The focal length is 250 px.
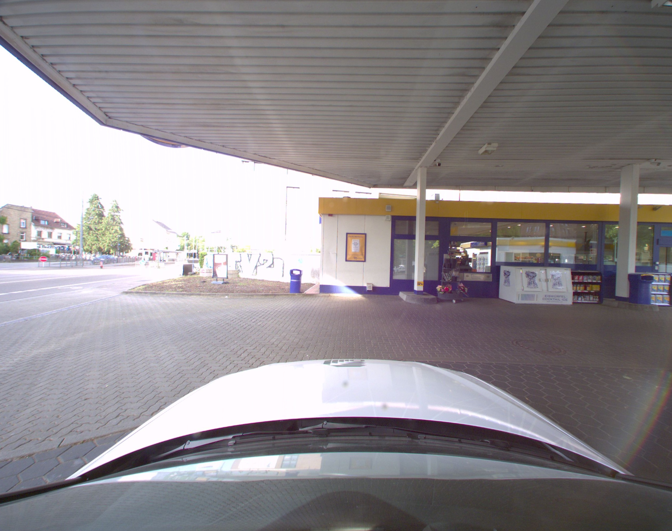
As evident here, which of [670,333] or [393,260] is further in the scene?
[393,260]

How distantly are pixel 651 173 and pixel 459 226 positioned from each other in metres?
6.39

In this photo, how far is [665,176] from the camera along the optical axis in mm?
9203

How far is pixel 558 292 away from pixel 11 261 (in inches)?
2258

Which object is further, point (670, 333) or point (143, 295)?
point (143, 295)

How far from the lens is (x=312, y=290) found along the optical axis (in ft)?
33.8

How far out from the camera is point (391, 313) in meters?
6.65

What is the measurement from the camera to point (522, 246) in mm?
13682

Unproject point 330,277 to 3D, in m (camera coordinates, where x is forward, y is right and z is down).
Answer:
(9.41, -0.37, 0.49)

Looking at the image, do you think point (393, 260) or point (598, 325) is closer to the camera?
point (598, 325)

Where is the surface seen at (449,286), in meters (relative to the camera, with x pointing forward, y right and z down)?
(9.11, 3.93, 0.81)

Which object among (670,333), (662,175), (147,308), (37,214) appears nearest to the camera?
(670,333)

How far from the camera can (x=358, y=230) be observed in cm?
933

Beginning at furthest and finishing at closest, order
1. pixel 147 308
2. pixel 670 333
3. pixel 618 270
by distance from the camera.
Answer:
1. pixel 618 270
2. pixel 147 308
3. pixel 670 333

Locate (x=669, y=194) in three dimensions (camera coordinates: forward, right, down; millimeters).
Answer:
(10429, 13639, -2867)

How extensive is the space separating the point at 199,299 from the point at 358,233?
251 inches

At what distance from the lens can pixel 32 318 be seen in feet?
22.1

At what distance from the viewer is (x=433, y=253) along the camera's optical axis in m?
9.35

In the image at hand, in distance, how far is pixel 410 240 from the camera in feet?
30.8

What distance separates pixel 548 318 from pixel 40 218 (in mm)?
100758

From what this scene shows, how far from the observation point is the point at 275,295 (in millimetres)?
9430

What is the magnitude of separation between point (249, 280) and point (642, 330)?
16.6 m

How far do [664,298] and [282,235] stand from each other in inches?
1470
